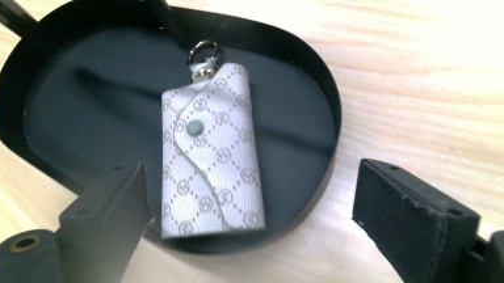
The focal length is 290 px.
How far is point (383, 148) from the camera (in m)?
0.166
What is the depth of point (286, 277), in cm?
15.9
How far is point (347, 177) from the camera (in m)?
0.166
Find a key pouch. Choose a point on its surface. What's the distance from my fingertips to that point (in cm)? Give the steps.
Where the fingertips would meet: pixel (247, 173), depth: about 11.2 cm
Key pouch: pixel (213, 151), depth: about 16.6 cm
Forward = object depth - fingertip depth = 16.6 - 11.2 = 5.4 cm
Right of the fingertips: about -1.6 cm
Down from the fingertips: about -1.0 cm
Distance = sqrt(forward^2 + right^2 + down^2) = sqrt(5.4^2 + (-1.6)^2 + (-1.0)^2) = 5.7 cm
